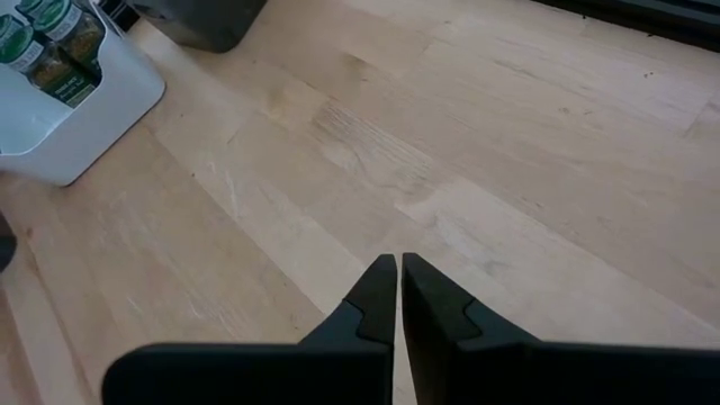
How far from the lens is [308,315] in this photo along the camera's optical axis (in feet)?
0.871

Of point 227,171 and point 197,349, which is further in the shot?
point 227,171

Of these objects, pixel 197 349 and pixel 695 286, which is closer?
pixel 197 349

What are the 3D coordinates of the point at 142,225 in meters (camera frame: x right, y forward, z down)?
(-0.217, 0.359, 0.022)

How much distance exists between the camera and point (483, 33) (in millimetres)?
301

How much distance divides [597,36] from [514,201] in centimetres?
14.3

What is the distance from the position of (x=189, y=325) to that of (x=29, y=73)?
11.81 inches

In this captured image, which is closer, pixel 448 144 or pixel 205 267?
pixel 448 144

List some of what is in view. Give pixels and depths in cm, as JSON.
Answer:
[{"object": "white dish", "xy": [79, 117], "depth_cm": 37.6}]

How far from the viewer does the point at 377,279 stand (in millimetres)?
84

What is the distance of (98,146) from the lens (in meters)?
0.410

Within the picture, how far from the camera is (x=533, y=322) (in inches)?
8.46

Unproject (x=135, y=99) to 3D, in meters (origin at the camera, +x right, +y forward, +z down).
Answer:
(-0.251, 0.403, -0.116)

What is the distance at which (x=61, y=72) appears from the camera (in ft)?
1.195

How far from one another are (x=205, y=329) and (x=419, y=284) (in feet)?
0.867

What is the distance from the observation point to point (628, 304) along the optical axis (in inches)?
7.96

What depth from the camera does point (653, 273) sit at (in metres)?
0.203

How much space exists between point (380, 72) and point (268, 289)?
210 millimetres
